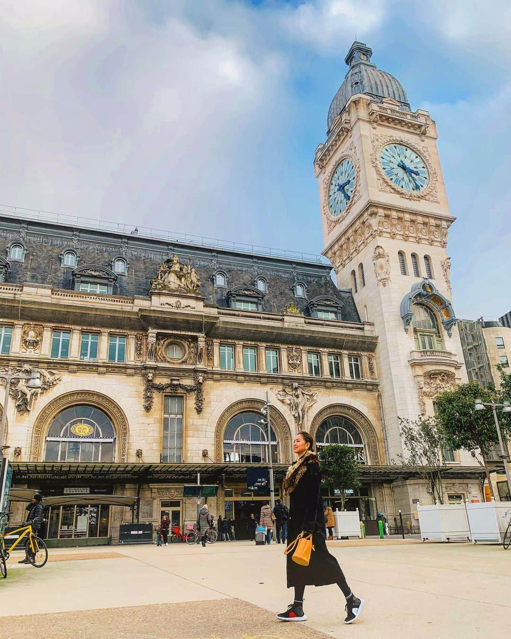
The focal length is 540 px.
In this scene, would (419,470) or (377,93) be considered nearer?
(419,470)

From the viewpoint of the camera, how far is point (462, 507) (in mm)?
22219

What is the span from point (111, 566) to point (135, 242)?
3574 cm

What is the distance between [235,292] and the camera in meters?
44.8

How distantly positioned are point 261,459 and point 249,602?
32.6m

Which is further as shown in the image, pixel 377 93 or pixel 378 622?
pixel 377 93

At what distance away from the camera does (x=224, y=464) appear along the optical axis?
114 ft

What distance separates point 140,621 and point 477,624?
361 centimetres

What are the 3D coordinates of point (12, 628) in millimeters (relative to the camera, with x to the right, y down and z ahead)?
(-2626, 3335, 5824)

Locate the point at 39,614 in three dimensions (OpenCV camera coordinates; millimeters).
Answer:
(-2674, 3660, 6699)

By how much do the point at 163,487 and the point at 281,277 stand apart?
2302 cm

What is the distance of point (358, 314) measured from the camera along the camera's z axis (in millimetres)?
49844

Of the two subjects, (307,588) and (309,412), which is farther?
(309,412)

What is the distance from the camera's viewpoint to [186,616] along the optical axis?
21.1 ft

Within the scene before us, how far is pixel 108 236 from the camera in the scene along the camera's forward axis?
45438 millimetres

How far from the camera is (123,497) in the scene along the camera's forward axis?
31406 millimetres

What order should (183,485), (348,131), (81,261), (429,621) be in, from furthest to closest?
(348,131) → (81,261) → (183,485) → (429,621)

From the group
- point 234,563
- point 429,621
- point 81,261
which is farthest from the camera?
point 81,261

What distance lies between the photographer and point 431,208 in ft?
167

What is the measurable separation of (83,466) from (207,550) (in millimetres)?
13237

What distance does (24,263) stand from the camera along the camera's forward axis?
133 feet

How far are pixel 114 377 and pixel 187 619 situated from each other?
3205 centimetres

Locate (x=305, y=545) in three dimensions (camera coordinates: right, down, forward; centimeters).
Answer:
(57, 258, 616)
